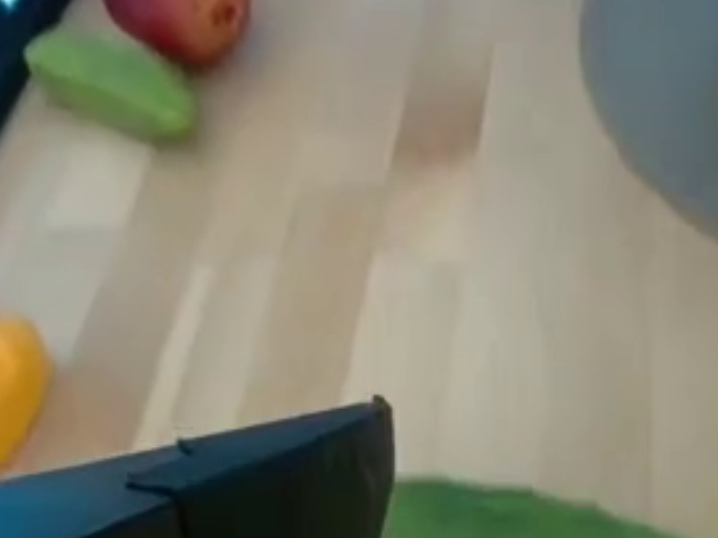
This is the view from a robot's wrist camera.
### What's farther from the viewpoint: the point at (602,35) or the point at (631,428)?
The point at (602,35)

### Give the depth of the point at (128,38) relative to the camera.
53.2 cm

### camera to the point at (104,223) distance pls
50.0 cm

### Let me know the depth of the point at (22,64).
57.9 cm

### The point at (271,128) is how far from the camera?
51.5 cm

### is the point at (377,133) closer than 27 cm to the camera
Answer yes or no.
No

